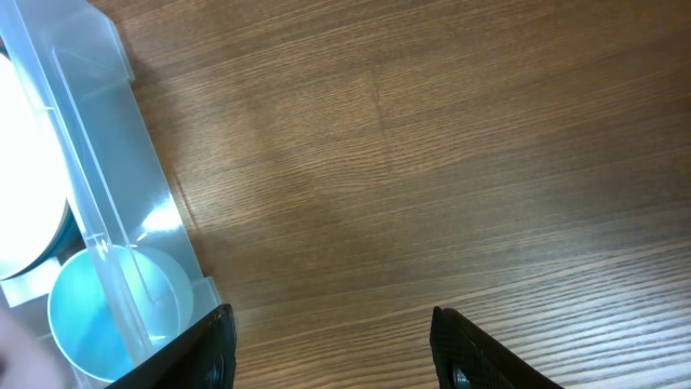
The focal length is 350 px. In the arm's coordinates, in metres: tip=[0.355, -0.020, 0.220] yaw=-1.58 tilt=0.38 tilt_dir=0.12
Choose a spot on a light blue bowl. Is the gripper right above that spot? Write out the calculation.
Light blue bowl: at (87, 335)
Going straight down, the gripper lands at: (356, 219)
Offset right in the image ≈ -0.230 m
Offset up in the image ≈ -0.098 m
Image right, in the arm's axes = (cos(yaw), sin(yaw)) = (cos(-1.58), sin(-1.58)) = (-0.009, -1.000)
Image up, in the arm's axes = (-sin(yaw), cos(yaw)) = (1.000, -0.009)
Move = offset right × image right + offset up × image up = -0.230 × (-0.009, -1.000) + (-0.098) × (1.000, -0.009) = (-0.096, 0.231) m
Target = tip + move = (0.355, -0.020) + (-0.096, 0.231) = (0.259, 0.211) m
Length of the move = √((-0.096)² + 0.231²) = 0.250 m
Lined up (within 0.02 m)? 0.250 ≥ 0.02, so no
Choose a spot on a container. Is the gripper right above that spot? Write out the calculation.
Container: at (63, 44)
Going straight down, the gripper lands at: (356, 219)
Offset right in the image ≈ -0.207 m
Offset up in the image ≈ 0.132 m
Image right, in the arm's axes = (cos(yaw), sin(yaw)) = (cos(-1.58), sin(-1.58)) = (-0.009, -1.000)
Image up, in the arm's axes = (-sin(yaw), cos(yaw)) = (1.000, -0.009)
Move = offset right × image right + offset up × image up = -0.207 × (-0.009, -1.000) + 0.132 × (1.000, -0.009) = (0.134, 0.206) m
Target = tip + move = (0.355, -0.020) + (0.134, 0.206) = (0.489, 0.186) m
Length of the move = √(0.134² + 0.206²) = 0.246 m
Lined up (within 0.02 m)? 0.246 ≥ 0.02, so no
